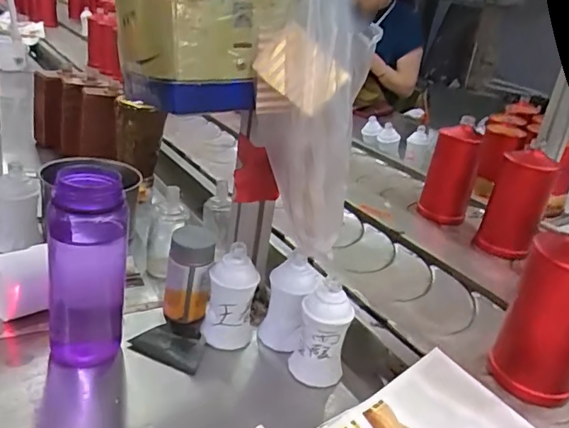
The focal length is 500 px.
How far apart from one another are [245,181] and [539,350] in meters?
0.36

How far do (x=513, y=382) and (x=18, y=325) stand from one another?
0.54m

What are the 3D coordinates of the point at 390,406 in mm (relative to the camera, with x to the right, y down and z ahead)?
(93, 170, 444)

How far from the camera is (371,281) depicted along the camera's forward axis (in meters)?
0.71

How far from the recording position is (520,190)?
83.1cm

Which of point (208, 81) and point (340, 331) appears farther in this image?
point (340, 331)

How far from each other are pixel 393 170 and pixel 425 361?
73.7 centimetres

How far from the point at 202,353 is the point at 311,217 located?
20.0 cm

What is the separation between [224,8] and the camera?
1.413 ft

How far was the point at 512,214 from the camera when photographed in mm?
852

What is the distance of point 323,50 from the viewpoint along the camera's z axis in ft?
1.52

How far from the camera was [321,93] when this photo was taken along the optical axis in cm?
48.1

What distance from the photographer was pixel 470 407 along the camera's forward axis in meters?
0.46

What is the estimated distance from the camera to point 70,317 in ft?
1.78

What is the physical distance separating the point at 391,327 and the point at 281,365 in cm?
13.8

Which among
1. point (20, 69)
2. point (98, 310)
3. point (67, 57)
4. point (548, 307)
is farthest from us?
point (67, 57)

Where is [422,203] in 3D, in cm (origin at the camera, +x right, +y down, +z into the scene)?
(26.4, -2.1, 96.5)

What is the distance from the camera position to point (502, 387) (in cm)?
54.8

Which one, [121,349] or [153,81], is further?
[121,349]

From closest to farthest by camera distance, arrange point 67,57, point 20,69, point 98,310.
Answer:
point 98,310 → point 20,69 → point 67,57

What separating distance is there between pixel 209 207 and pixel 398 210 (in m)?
0.41

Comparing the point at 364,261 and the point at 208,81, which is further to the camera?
the point at 364,261

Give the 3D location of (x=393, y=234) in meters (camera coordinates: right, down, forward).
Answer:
(0.181, 0.035, 0.837)
